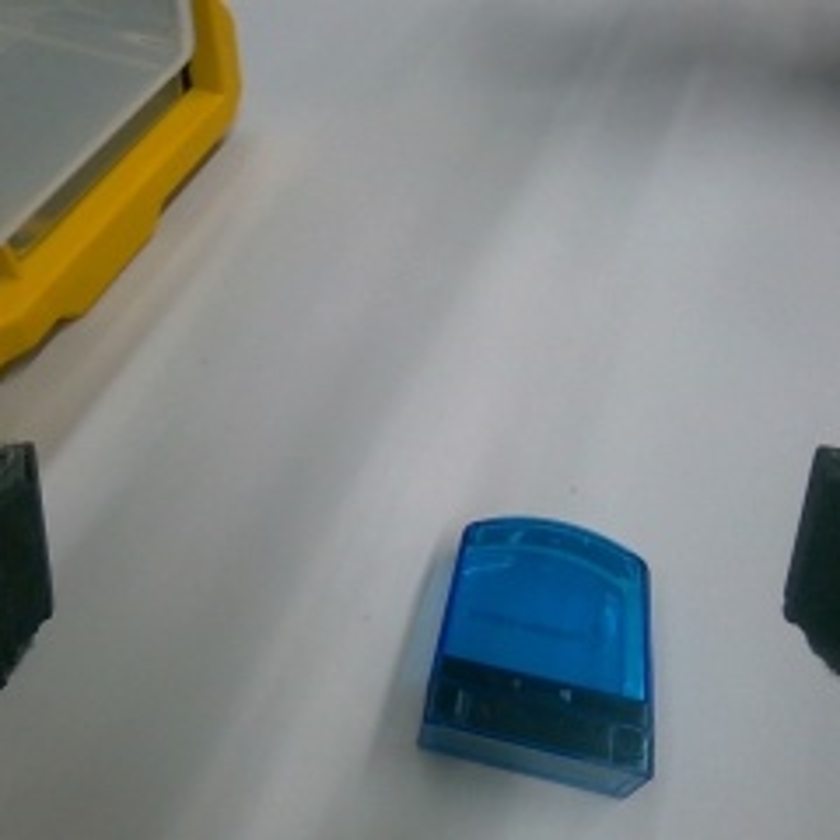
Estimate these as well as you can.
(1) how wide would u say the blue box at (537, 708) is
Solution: 5.0cm.
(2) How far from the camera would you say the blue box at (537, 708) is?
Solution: 17.2cm.
